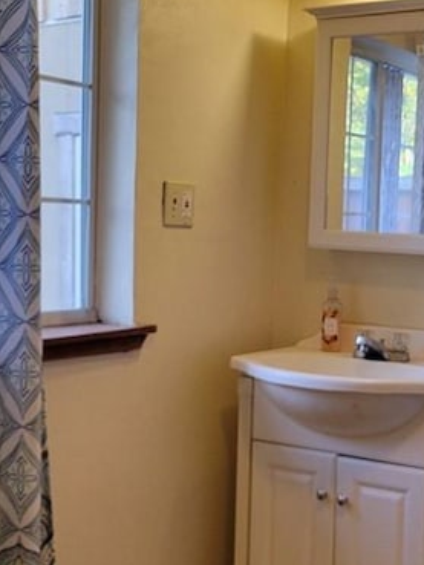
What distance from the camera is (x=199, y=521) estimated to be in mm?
2654

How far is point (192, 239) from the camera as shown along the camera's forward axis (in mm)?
2577

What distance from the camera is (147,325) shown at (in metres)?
2.43

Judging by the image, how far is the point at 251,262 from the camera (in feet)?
9.25

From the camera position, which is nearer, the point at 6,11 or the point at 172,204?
the point at 6,11

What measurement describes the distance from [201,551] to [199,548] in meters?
0.01

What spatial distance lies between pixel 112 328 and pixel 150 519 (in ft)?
1.77

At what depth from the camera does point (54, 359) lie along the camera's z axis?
2.15 m

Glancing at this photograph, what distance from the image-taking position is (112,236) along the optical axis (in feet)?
7.92

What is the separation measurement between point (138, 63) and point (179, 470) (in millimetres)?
1067

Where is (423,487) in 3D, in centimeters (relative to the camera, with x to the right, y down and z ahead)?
(50, 49, 222)

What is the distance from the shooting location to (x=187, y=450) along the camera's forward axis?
2603 millimetres

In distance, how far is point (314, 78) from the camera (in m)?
2.74

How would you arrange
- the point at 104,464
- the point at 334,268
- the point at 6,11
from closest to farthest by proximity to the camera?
the point at 6,11 < the point at 104,464 < the point at 334,268

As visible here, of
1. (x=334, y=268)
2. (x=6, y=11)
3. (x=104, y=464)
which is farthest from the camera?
(x=334, y=268)

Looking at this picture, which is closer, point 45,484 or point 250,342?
point 45,484

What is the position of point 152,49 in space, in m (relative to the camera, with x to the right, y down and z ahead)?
(-0.15, -0.57, 2.41)

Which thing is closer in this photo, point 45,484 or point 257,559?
point 45,484

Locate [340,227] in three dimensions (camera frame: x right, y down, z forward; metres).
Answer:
(0.36, -0.15, 2.66)

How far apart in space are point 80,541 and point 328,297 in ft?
3.30

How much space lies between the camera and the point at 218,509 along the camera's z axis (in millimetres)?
2723

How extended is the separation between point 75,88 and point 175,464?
39.7 inches

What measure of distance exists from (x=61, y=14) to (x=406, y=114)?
0.92 metres
